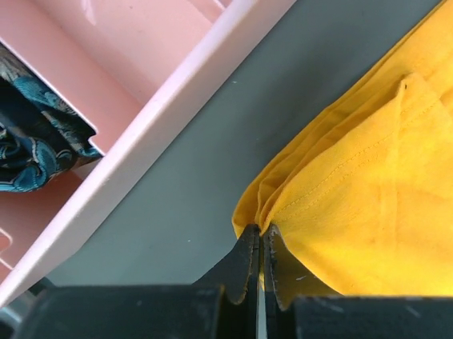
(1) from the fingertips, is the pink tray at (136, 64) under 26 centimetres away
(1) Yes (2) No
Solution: 1
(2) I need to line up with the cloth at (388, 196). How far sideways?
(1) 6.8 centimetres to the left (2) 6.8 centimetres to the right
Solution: 2
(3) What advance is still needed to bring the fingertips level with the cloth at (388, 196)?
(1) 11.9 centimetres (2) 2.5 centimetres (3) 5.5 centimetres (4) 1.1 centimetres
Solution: 2
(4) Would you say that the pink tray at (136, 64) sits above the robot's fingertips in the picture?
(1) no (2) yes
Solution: 2
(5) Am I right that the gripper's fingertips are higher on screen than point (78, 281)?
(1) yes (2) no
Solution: 1
